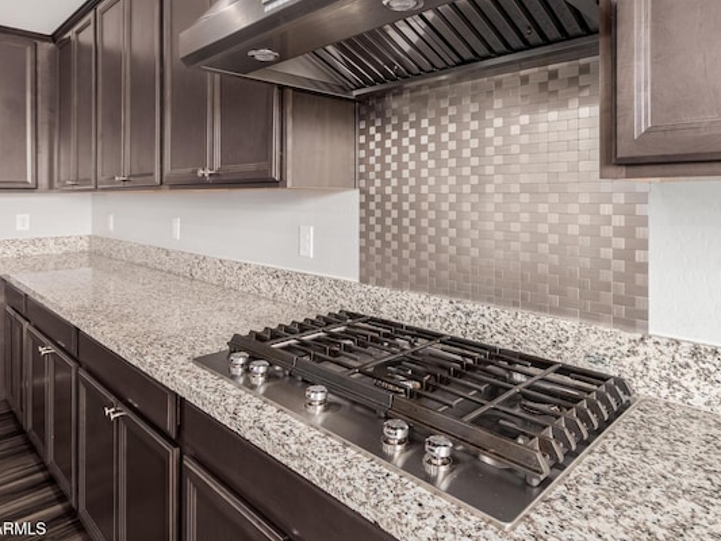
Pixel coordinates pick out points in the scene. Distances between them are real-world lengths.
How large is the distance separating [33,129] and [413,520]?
11.8 feet

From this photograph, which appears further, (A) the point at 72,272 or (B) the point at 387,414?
(A) the point at 72,272

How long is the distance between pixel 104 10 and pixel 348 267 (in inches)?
75.8

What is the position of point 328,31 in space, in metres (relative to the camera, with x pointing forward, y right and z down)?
(1.11, -0.07, -0.49)

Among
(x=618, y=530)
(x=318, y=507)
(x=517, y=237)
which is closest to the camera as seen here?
(x=618, y=530)

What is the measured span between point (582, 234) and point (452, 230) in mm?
364

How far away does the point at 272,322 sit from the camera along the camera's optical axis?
1735 mm

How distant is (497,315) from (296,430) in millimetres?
615

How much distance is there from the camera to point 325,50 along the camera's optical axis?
140 cm

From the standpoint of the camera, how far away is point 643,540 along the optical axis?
2.09 feet

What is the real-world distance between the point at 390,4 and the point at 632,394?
2.90 ft

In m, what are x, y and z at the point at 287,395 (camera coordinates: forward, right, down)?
(1.09, -0.15, 0.25)

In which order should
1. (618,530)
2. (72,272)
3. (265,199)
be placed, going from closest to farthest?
(618,530), (265,199), (72,272)

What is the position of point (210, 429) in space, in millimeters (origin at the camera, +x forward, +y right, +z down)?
(1175, -320, 340)

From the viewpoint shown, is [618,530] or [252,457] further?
[252,457]

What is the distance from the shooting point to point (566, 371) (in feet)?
3.70

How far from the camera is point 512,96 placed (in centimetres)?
128

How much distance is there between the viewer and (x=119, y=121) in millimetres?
2527

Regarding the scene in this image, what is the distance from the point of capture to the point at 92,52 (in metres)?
2.83

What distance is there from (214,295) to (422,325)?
3.33 feet

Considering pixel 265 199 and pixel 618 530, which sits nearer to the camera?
pixel 618 530

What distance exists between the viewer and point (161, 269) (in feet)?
9.55

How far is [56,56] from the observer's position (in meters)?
3.39
